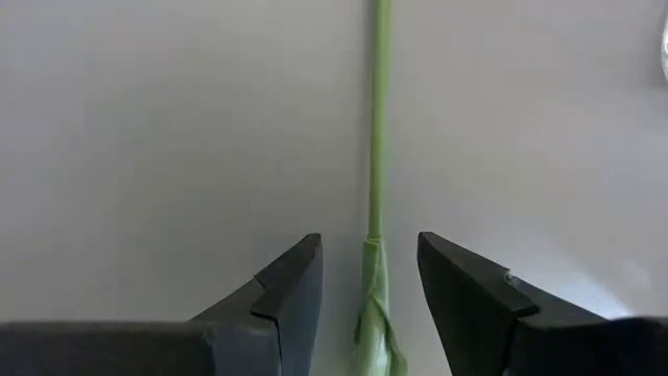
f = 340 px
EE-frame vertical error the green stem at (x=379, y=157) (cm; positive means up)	2.6
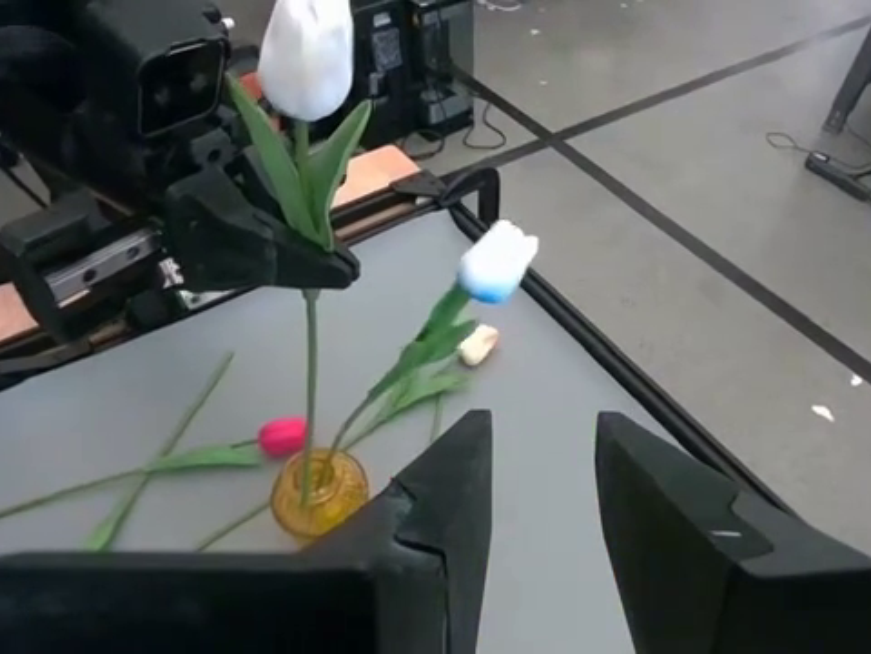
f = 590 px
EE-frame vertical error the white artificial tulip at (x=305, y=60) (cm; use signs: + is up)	7.1
